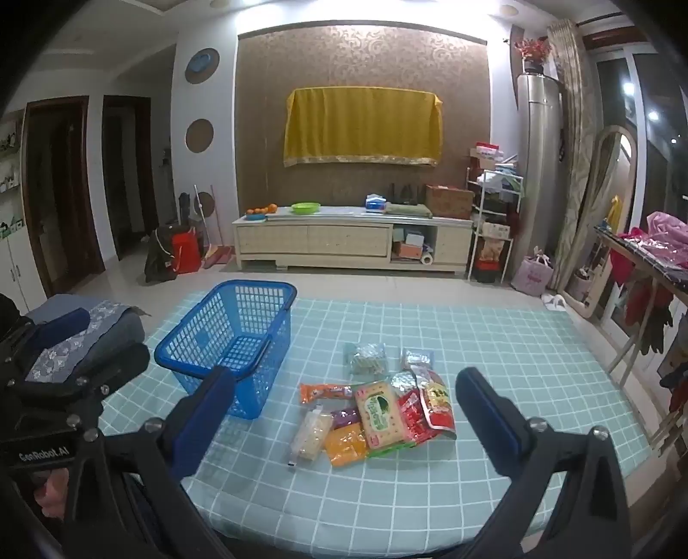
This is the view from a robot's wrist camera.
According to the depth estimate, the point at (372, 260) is 1.81 meters from the camera.
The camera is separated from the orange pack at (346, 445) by 0.33 meters.
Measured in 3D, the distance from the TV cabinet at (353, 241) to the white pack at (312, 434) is 1.52 meters.
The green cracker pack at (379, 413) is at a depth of 0.35 meters.
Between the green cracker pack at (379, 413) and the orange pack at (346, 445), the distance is 0.07 meters.
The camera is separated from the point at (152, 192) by 2.63 meters.
